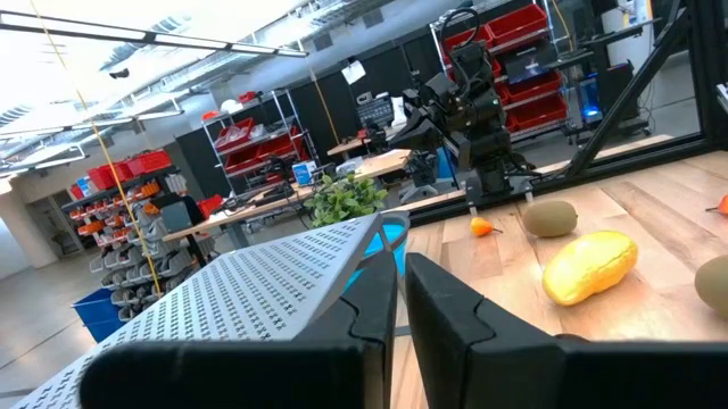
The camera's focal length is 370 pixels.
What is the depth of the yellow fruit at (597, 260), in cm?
40.7
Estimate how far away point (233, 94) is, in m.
5.208
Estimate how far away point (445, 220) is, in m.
0.764
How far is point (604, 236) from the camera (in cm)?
40.3
